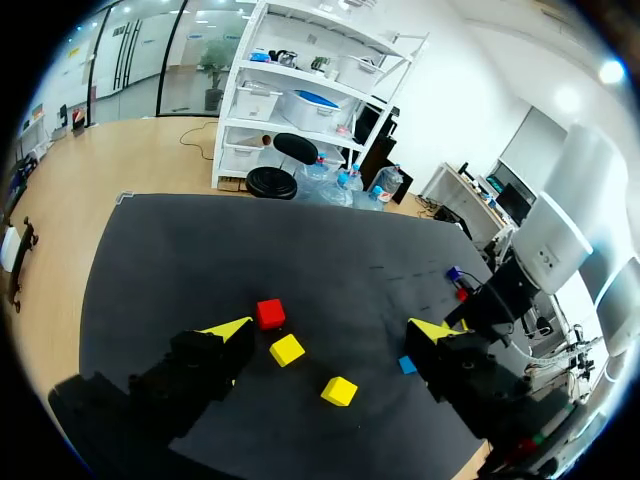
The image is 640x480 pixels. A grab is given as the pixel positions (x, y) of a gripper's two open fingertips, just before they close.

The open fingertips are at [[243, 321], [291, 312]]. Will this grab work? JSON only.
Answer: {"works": true}

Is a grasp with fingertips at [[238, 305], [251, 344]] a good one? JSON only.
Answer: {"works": false, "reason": "misses"}

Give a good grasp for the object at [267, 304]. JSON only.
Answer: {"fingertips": [[249, 321], [286, 314]]}

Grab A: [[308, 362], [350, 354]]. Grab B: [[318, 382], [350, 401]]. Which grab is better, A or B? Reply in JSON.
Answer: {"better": "B", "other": "misses"}

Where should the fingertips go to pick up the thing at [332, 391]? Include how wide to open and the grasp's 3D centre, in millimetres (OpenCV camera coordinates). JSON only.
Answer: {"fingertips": [[312, 379], [357, 402]], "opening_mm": 73, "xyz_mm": [8, 192, 226]}

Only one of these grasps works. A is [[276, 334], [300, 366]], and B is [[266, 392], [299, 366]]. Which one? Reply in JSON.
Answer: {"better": "A", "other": "slips"}

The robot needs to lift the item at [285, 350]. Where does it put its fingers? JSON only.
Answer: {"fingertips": [[267, 363], [300, 342]]}

